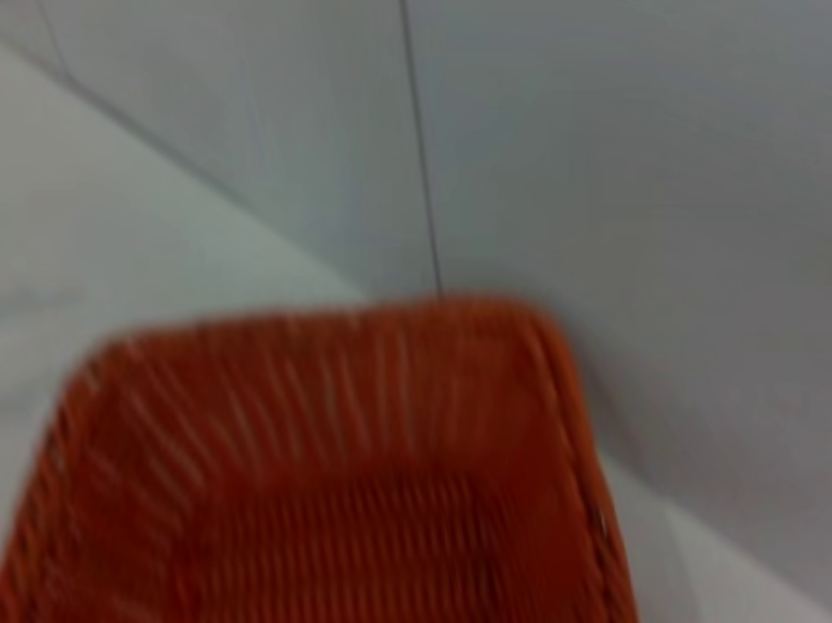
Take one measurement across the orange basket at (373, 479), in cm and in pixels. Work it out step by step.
Physical size ~ 21.8 cm
Edge pixels: (31, 476), (600, 476)
Size in the image = 600 - 31 = 569 px
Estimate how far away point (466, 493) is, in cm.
46.4
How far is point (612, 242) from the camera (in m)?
0.366
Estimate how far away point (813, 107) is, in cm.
26.5
